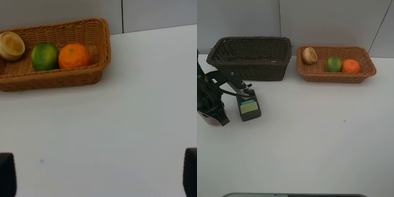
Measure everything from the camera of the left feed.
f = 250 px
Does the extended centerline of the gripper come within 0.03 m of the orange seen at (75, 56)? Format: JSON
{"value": false}

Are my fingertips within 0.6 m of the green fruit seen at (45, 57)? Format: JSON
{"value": true}

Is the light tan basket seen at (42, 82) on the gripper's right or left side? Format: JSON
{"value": "left"}

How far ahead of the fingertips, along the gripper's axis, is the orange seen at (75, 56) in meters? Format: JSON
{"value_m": 0.422}

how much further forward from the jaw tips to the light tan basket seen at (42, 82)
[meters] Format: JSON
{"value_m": 0.410}

